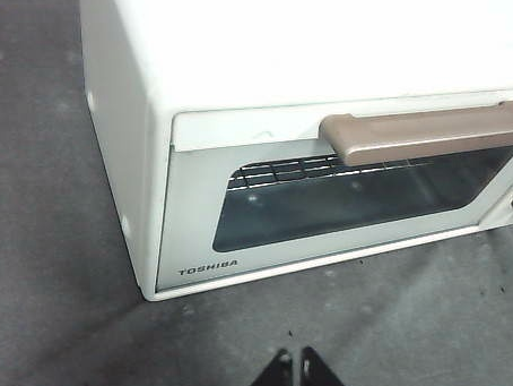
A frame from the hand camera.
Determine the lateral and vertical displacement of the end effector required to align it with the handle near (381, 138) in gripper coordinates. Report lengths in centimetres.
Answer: 4.0 centimetres to the right, then 3.1 centimetres up
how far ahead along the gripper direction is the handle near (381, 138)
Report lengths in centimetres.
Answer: 13.5 centimetres
